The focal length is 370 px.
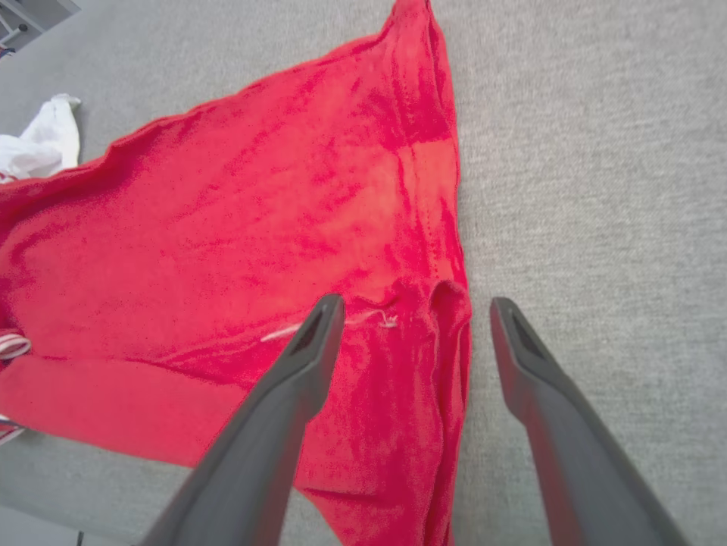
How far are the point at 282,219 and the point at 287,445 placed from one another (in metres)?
0.121

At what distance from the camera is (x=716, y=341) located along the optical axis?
10.1cm

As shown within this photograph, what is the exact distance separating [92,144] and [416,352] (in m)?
0.272

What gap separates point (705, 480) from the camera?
0.097 metres

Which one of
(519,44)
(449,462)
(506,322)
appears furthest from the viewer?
(519,44)

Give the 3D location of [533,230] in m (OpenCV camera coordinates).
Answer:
(0.062, -0.016, 0.131)

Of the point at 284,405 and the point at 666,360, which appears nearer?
the point at 284,405

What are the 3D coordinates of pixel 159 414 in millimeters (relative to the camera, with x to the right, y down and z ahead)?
(-90, 63, 173)

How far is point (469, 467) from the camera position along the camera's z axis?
126 millimetres

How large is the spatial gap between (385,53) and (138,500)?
9.64 inches

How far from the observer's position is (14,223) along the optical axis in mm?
246

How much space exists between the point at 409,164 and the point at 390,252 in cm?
3.8

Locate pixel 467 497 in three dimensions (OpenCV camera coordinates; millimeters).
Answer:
(36, 78, 125)

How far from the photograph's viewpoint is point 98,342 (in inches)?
8.18

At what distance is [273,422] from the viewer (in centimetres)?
7.0

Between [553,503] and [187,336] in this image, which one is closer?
[553,503]

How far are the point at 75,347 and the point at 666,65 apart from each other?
30.7cm

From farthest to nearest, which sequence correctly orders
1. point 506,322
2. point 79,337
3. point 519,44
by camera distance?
point 79,337, point 519,44, point 506,322

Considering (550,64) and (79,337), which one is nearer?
(550,64)

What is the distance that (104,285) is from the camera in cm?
21.5

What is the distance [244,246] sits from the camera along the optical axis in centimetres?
18.1

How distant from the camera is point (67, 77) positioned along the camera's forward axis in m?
0.326

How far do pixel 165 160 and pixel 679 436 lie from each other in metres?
0.264
